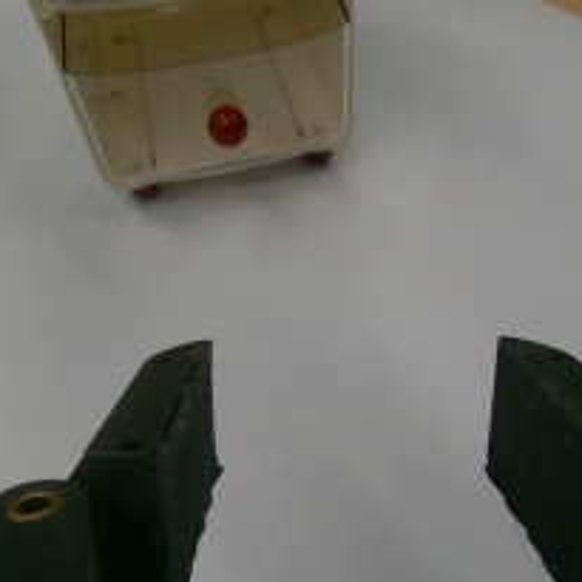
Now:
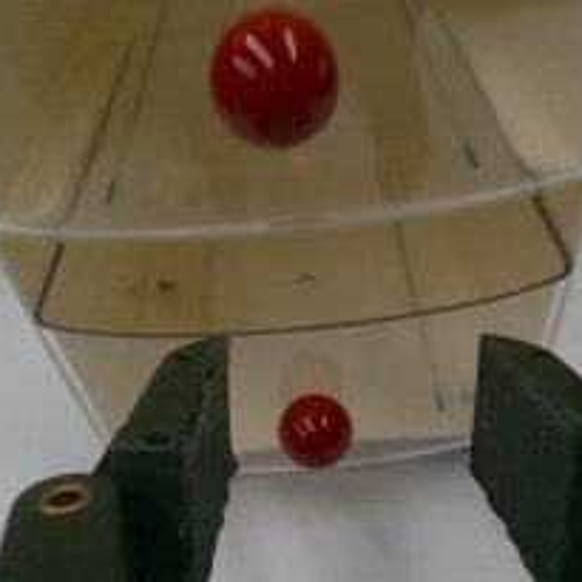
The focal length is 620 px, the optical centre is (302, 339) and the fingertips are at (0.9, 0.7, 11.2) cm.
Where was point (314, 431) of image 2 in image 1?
[228, 124]
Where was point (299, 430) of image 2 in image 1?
[219, 125]
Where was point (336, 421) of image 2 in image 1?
[239, 118]
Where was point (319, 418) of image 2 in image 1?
[229, 116]
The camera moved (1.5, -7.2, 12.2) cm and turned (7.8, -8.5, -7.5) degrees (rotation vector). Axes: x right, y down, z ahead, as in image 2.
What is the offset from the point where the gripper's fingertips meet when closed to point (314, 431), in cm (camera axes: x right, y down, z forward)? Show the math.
In image 1: (228, 124)
Lens distortion: small
With the camera's turn undone = (228, 124) rotated by (-7.8, 8.5, 7.5) degrees = (343, 214)
Shift in y = 214 - 431 = -217 px
Pixels from centre = 214 - 339 = -125 px
Depth = (focal length * move down - pixels from centre * move ahead) / shift = (620 * (-7.2) - (-125) * 12.2) / (-217) = (-4464 - (-1525)) / (-217) = -2939 / (-217) = 13.5 cm
Right of the camera = (x - centre x) * depth / focal length = (314 - 302) * 13.5 / 620 = 0.3 cm
Down from the camera = (y - centre y) * depth / focal length = (431 - 339) * 13.5 / 620 = 2.0 cm
From the fingertips = (right, down, depth) - fingertips = (0.3, 2.0, 13.5) - (0.9, 0.7, 11.2) = (-0.6, 1.3, 2.3) cm
Between the fingers? no
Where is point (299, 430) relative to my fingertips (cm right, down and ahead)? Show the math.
In image 1: (219, 125)
Lens distortion: small
With the camera's turn undone = (219, 125) rotated by (-7.8, 8.5, 7.5) degrees = (335, 214)
Shift in y = 214 - 430 = -216 px
Pixels from centre = 214 - 339 = -125 px
Depth = (focal length * move down - pixels from centre * move ahead) / shift = (620 * (-7.2) - (-125) * 12.2) / (-216) = (-4464 - (-1525)) / (-216) = -2939 / (-216) = 13.6 cm
Right of the camera = (x - centre x) * depth / focal length = (299 - 302) * 13.6 / 620 = -0.1 cm
Down from the camera = (y - centre y) * depth / focal length = (430 - 339) * 13.6 / 620 = 2.0 cm
From the fingertips = (right, down, depth) - fingertips = (-0.1, 2.0, 13.6) - (0.9, 0.7, 11.2) = (-1.0, 1.3, 2.4) cm
Between the fingers? no
